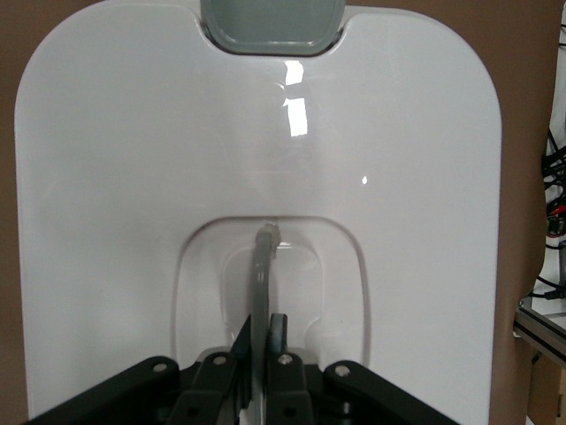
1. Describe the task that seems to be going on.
The robot seems to be handling the white plastic lid of a container, perhaps to open or close it.
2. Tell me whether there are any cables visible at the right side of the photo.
Yes, there are cables at the right edge.
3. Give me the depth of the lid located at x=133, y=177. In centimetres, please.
~15.4 centimetres
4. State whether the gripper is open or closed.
Mostly closed
